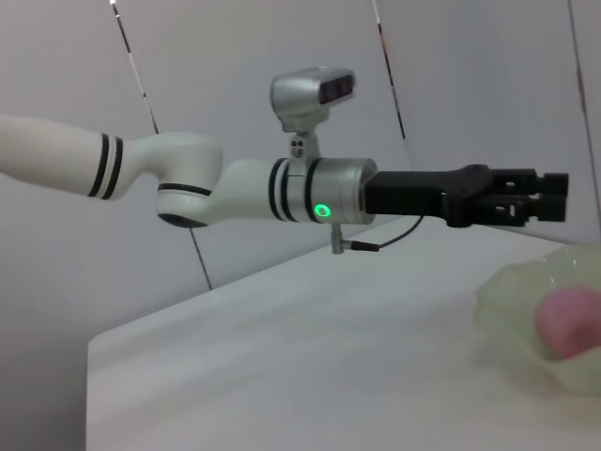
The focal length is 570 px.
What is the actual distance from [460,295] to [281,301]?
25.6 centimetres

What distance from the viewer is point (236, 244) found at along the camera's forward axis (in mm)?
941

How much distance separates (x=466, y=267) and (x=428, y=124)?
27.9cm

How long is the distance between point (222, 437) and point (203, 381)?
0.120m

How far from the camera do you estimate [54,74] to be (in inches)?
31.81

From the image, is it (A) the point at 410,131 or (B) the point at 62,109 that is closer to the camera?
(B) the point at 62,109

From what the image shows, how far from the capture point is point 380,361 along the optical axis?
0.569 meters

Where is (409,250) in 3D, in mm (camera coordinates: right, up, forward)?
(156, -35, 860)

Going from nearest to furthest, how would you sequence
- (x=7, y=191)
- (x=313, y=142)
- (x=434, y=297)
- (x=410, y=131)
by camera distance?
(x=313, y=142), (x=434, y=297), (x=7, y=191), (x=410, y=131)

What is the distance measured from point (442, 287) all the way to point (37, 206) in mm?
581

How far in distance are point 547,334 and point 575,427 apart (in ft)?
0.250

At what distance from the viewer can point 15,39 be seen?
0.785 meters

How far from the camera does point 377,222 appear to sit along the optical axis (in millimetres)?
1018

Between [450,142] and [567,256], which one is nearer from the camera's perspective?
[567,256]

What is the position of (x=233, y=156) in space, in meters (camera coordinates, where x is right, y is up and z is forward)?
(-0.118, 0.113, 0.912)

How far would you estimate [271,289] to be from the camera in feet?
2.800

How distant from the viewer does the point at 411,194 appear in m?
0.460

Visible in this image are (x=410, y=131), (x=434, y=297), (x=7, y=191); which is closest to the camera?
(x=434, y=297)

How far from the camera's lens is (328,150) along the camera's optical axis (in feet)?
3.164

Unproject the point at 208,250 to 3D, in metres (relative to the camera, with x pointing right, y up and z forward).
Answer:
(-0.161, -0.038, 0.926)

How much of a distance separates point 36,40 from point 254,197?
19.18 inches

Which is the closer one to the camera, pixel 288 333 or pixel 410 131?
pixel 288 333

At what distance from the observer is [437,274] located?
74.0cm
